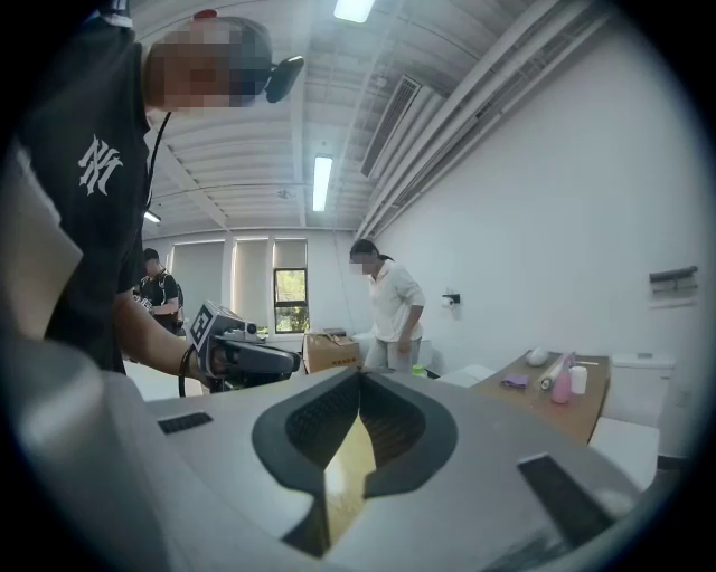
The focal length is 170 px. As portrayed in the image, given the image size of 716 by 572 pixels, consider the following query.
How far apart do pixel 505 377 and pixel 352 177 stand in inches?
105.71

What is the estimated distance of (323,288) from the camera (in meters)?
3.514

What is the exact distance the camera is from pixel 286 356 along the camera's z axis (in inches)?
7.26

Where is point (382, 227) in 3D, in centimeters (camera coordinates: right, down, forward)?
(44.2, -109.7, 323.0)

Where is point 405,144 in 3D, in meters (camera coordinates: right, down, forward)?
(0.450, -1.360, 1.361)

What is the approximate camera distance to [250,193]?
2.264 metres

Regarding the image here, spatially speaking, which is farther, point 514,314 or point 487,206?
point 487,206

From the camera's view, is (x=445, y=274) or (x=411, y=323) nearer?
(x=411, y=323)

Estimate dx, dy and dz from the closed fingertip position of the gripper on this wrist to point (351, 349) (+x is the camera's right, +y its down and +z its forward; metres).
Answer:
(-0.107, 0.923, 2.289)

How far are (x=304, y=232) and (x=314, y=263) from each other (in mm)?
722

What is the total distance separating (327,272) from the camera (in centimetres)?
356.3

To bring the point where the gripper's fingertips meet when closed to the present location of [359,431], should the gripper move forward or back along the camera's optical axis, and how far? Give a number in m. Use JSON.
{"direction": "forward", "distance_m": 0.294}

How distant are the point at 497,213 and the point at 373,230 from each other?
269.3cm

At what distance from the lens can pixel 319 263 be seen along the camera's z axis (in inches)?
139.88

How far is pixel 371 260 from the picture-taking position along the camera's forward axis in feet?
3.719

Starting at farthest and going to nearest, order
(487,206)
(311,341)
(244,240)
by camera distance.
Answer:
(244,240)
(311,341)
(487,206)

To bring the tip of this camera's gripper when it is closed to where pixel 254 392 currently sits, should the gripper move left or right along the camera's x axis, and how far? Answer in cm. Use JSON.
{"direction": "left", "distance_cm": 4.0}

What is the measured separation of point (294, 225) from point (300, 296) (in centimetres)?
152.5

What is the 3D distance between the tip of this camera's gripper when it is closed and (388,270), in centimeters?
104.2

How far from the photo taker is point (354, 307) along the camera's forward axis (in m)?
3.588

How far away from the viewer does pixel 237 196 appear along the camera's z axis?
7.371ft

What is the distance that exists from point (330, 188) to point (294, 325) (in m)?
2.797

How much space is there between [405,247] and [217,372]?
103.55 inches

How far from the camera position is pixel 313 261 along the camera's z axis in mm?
3530

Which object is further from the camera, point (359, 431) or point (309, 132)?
point (309, 132)

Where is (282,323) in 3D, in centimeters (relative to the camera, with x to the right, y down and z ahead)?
(-166.0, 87.5, 341.6)

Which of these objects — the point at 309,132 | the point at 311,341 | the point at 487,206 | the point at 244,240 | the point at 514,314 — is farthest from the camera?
the point at 244,240
